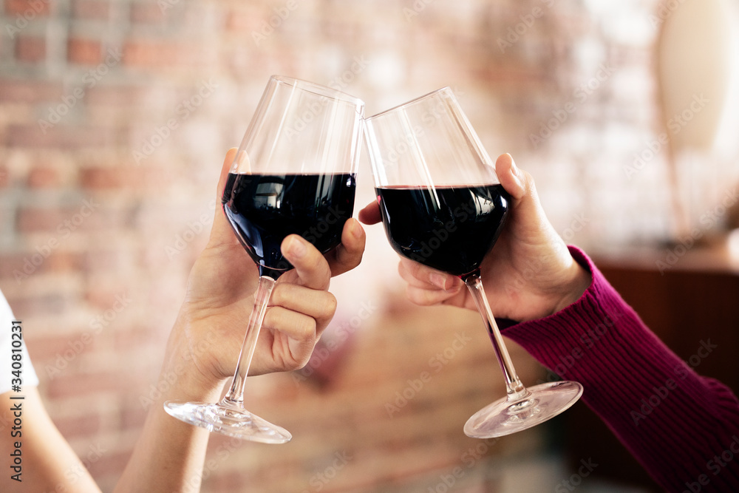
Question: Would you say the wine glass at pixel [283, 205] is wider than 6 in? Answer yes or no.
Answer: No

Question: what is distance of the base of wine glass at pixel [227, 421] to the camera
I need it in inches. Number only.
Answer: 18.8

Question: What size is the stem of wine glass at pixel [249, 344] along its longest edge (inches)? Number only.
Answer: 3.2

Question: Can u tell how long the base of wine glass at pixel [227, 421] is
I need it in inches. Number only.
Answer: 3.0

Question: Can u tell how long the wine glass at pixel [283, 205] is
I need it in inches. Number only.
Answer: 8.6

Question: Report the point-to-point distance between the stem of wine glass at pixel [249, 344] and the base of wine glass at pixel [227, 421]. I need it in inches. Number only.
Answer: 1.9

